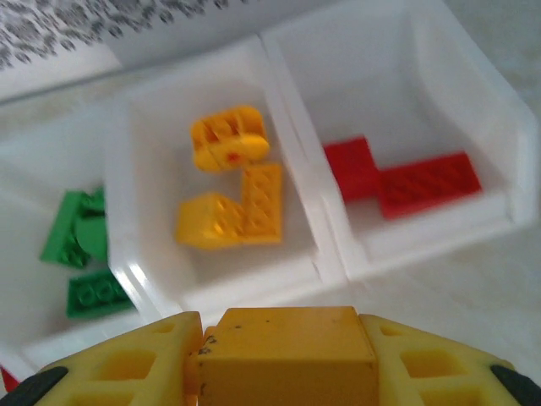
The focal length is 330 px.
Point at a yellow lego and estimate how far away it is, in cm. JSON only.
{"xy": [230, 139], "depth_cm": 25.8}
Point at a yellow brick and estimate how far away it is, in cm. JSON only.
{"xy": [265, 357], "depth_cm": 6.3}
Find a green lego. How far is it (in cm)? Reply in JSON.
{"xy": [96, 295], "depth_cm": 25.6}
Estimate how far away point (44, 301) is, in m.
0.26
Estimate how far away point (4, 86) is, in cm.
40.7
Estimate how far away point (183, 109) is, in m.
0.27
